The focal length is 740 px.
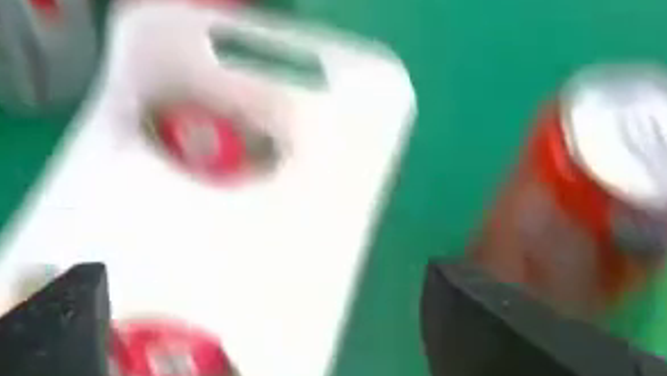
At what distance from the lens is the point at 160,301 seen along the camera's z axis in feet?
1.09

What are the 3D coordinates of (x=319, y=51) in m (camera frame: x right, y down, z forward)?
(-0.007, -0.061, 0.334)

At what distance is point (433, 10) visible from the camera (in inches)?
18.47

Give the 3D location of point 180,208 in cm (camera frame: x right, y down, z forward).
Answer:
(-7.6, 1.0, 35.9)

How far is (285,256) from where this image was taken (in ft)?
1.15

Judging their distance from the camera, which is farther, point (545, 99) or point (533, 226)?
point (545, 99)

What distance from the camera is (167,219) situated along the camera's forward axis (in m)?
0.35

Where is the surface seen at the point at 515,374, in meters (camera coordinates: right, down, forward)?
(0.019, 0.020, 0.085)

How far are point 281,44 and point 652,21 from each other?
10.27 inches

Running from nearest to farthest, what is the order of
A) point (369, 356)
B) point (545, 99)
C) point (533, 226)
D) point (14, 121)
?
point (533, 226)
point (369, 356)
point (14, 121)
point (545, 99)

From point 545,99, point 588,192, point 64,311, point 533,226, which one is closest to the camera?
point 64,311

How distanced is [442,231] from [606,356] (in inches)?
11.96

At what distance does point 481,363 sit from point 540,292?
0.22 meters

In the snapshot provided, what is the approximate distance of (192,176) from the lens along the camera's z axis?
369mm

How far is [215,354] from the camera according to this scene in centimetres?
30.3

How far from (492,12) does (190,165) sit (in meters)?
0.22

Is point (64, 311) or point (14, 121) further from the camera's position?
point (14, 121)

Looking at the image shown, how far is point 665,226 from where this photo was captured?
261mm

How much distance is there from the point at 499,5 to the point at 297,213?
0.20 m

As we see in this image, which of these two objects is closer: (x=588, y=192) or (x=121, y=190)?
(x=588, y=192)

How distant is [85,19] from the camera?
13.93 inches

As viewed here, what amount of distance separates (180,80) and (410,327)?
0.516ft

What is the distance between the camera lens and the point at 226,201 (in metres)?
0.36
